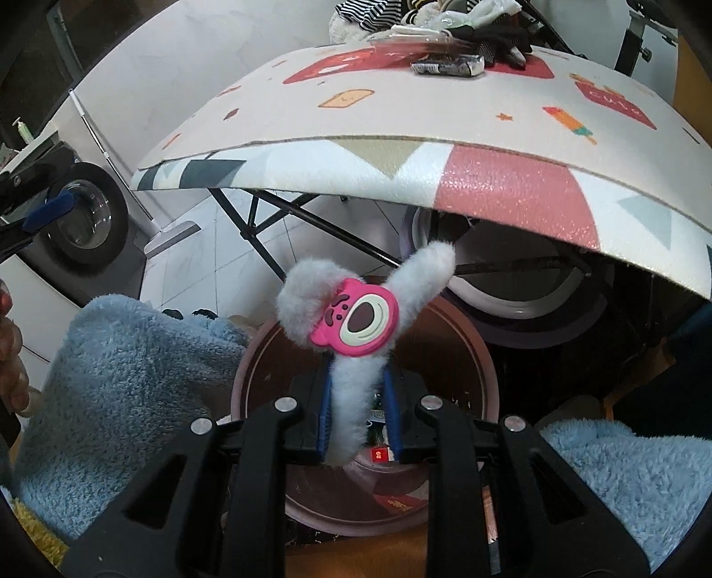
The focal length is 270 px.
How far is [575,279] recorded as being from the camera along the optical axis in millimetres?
343

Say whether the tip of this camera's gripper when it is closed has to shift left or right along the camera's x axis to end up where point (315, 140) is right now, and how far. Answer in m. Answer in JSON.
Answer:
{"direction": "left", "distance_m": 0.030}

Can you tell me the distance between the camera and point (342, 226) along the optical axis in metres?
0.836

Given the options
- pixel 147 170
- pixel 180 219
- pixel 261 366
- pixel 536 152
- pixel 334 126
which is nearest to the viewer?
pixel 536 152

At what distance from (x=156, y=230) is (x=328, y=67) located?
4.248 feet

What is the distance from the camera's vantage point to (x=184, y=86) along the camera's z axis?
0.742 meters

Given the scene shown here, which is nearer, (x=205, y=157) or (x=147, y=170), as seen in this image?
(x=205, y=157)

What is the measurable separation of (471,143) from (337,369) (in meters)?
0.134

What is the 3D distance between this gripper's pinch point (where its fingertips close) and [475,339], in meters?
0.141

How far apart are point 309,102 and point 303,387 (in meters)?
0.256

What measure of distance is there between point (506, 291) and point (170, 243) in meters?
1.322

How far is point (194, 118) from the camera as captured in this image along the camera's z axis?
1.280 feet

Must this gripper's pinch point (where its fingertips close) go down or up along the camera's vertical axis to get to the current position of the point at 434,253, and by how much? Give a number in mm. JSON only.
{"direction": "up", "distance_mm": 52}

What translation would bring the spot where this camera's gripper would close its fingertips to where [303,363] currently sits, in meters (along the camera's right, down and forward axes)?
(-0.071, 0.067, 0.217)

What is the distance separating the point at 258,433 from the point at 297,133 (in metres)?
0.200

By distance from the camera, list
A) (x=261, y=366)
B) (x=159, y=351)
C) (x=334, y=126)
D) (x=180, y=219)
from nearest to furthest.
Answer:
(x=334, y=126)
(x=159, y=351)
(x=261, y=366)
(x=180, y=219)

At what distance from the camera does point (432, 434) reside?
68mm

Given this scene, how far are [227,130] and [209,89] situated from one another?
970mm

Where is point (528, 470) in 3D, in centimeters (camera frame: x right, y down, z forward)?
(4.2, 4.5, 4.5)

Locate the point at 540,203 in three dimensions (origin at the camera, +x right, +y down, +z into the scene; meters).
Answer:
(0.086, -0.038, 0.103)

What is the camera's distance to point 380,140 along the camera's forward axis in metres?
0.149

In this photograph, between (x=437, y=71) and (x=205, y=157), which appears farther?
(x=205, y=157)

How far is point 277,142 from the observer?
188 mm

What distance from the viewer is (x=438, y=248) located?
13.2cm

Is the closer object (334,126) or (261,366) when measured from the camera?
(334,126)

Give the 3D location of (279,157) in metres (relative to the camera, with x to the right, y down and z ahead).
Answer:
(-0.055, -0.091, 0.175)

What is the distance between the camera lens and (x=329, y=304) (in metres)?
0.117
